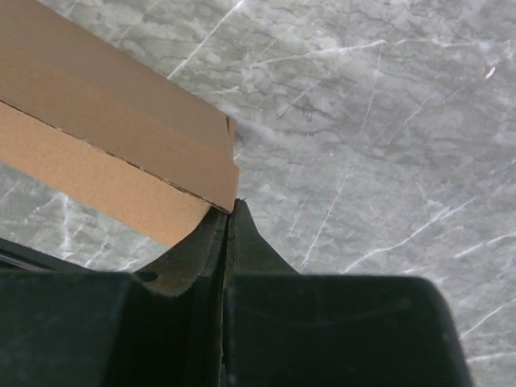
> Does the plain brown corrugated cardboard box at (30,89) appear on the left or right relative to the tool tip?
Options: right | left
left
> How far is it, along the gripper's heading, from the fingertips to the plain brown corrugated cardboard box at (30,89)?
Options: 2 centimetres | 1 centimetre
2 centimetres
